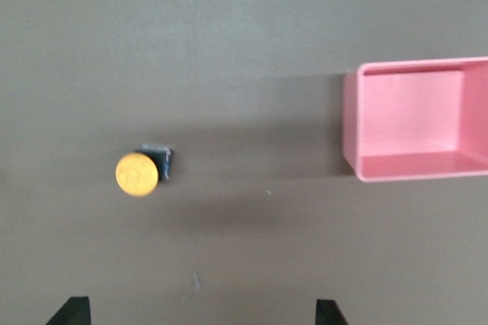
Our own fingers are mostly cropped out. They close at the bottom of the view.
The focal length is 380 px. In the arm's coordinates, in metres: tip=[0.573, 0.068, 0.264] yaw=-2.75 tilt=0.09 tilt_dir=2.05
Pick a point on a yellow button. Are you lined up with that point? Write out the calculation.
Yellow button: at (136, 170)
Where the gripper would land: (218, 174)
Gap right in the picture ≈ -0.072 m
Gap up in the picture ≈ 0.021 m
Picture right, in the arm's axes = (cos(yaw), sin(yaw)) = (cos(-2.75), sin(-2.75)) = (-0.924, -0.382)
Picture up, in the arm's axes = (-sin(yaw), cos(yaw)) = (0.382, -0.924)
Move = gap right · picture right + gap up · picture up = -0.072 · (-0.924, -0.382) + 0.021 · (0.382, -0.924) = (0.075, 0.008) m
Target = tip + move = (0.573, 0.068) + (0.075, 0.008) = (0.648, 0.076) m
Distance to move = √(0.075² + 0.008²) = 0.075 m
Lined up (within 0.02 m)? 0.075 ≥ 0.02, so no
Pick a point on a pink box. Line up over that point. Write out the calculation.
Pink box: at (429, 118)
Where the gripper would land: (218, 174)
Gap right in the picture ≈ 0.233 m
Gap up in the picture ≈ 0.061 m
Picture right, in the arm's axes = (cos(yaw), sin(yaw)) = (cos(-2.75), sin(-2.75)) = (-0.924, -0.382)
Picture up, in the arm's axes = (-sin(yaw), cos(yaw)) = (0.382, -0.924)
Move = gap right · picture right + gap up · picture up = 0.233 · (-0.924, -0.382) + 0.061 · (0.382, -0.924) = (-0.192, -0.145) m
Target = tip + move = (0.573, 0.068) + (-0.192, -0.145) = (0.381, -0.077) m
Distance to move = √((-0.192)² + (-0.145)²) = 0.241 m
Lined up already (within 0.02 m)? 0.241 ≥ 0.02, so no
